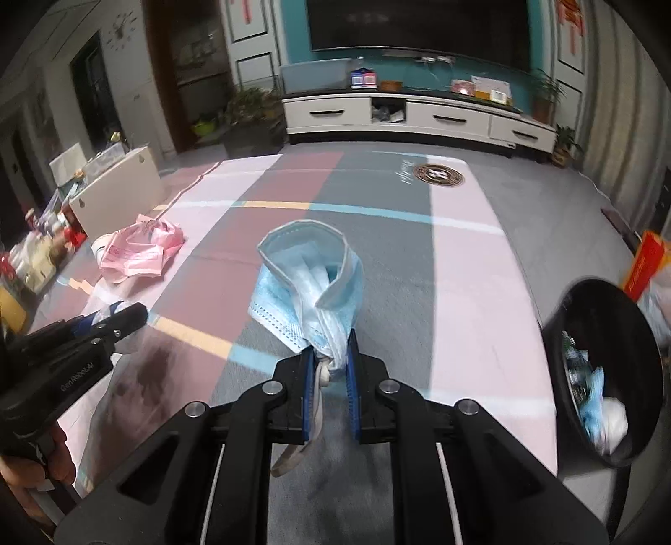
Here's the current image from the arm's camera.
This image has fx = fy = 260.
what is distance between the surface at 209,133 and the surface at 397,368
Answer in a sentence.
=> It's about 3379 millimeters.
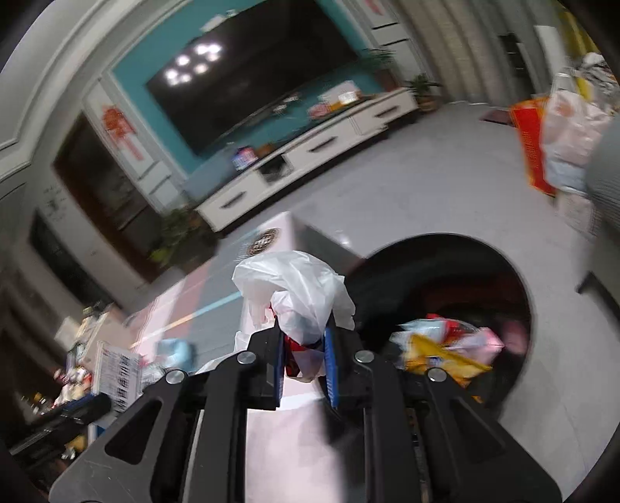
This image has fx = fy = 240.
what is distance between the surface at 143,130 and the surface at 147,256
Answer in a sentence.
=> It's about 1835 millimeters.
